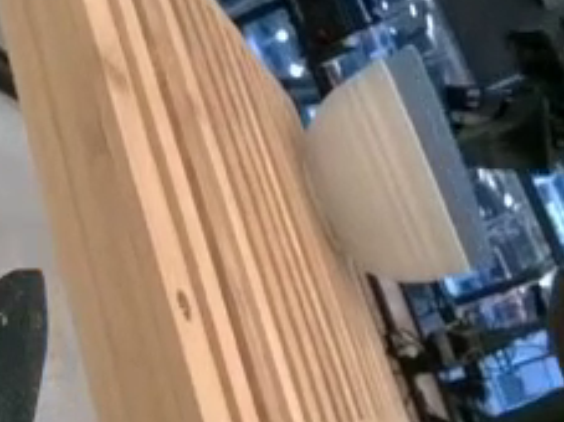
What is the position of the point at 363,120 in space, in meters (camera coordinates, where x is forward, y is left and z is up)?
(0.501, -0.050, 0.057)

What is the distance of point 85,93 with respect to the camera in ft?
0.718

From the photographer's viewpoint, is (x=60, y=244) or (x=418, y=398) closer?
(x=60, y=244)

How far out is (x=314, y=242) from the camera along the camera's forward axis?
457 mm

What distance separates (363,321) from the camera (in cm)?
51.9

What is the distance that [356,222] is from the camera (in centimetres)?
50.6

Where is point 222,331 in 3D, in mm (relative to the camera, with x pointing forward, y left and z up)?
(231, 17, -34)

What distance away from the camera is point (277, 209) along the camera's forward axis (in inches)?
15.27

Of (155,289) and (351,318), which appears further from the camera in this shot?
(351,318)

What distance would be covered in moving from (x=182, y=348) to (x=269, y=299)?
0.358 ft

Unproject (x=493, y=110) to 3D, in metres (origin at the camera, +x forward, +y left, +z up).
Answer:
(0.622, -0.160, 0.077)

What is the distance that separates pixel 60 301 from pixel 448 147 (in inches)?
10.39

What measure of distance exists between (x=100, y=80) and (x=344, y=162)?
30.1 cm

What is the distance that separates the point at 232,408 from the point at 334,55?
4.344m

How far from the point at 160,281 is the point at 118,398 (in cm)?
3.1

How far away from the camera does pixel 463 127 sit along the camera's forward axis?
623 millimetres

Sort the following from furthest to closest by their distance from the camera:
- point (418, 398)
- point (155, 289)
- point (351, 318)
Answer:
point (418, 398) → point (351, 318) → point (155, 289)

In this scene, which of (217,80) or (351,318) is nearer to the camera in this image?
(217,80)

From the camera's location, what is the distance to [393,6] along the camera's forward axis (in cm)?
449.0

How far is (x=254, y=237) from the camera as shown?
1.036ft

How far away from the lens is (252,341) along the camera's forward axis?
25.9 cm

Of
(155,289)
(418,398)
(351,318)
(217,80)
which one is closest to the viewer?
(155,289)

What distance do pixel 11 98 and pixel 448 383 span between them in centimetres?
206.5
